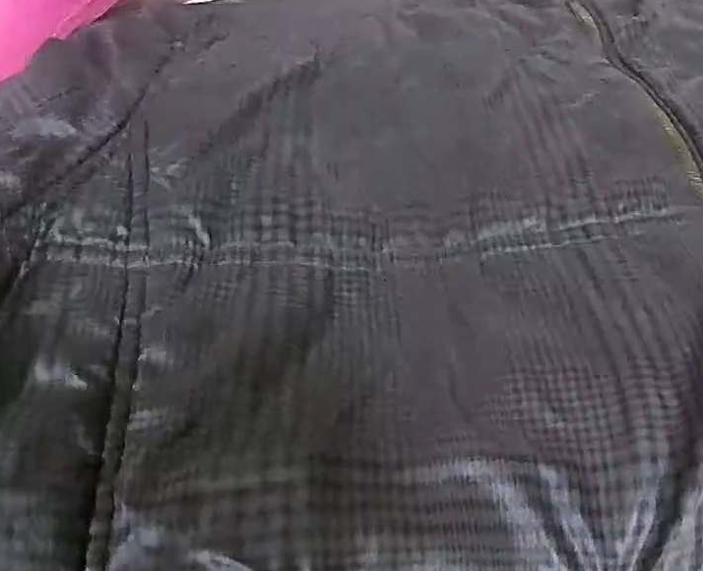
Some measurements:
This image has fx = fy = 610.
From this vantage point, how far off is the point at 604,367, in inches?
Approximately 4.6 in

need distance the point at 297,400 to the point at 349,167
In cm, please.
Approximately 7.9 cm

